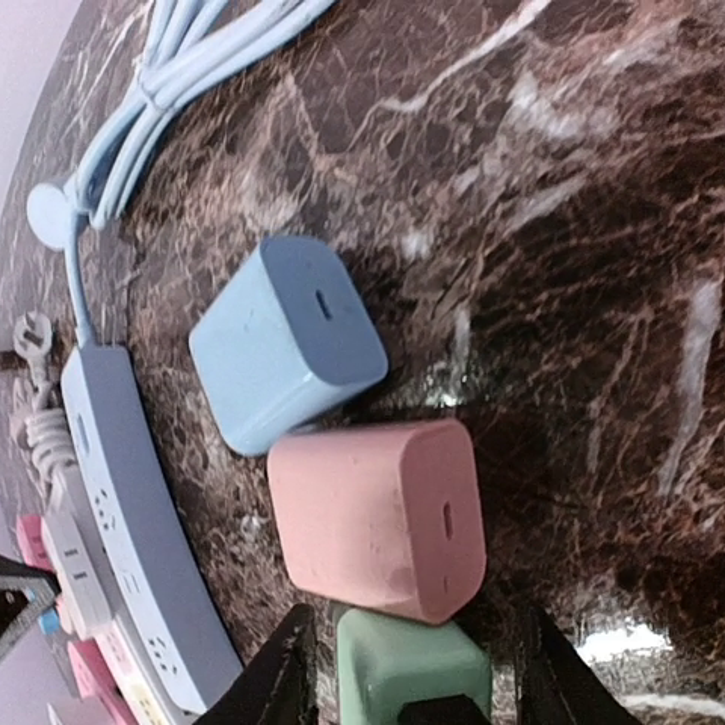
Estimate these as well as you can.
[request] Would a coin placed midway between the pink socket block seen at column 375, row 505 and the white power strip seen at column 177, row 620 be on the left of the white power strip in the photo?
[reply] No
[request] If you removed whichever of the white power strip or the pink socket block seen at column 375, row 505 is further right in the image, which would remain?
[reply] The white power strip
